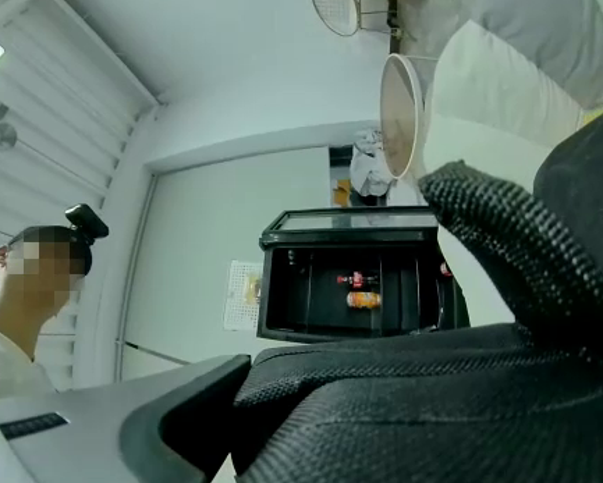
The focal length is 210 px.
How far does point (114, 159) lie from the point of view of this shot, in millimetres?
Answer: 1645
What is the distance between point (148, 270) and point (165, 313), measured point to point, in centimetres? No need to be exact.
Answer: 46
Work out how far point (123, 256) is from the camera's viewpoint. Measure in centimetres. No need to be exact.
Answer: 152
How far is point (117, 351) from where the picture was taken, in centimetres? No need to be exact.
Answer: 132
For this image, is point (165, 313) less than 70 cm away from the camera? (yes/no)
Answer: No.
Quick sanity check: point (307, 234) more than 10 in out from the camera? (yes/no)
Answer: Yes.
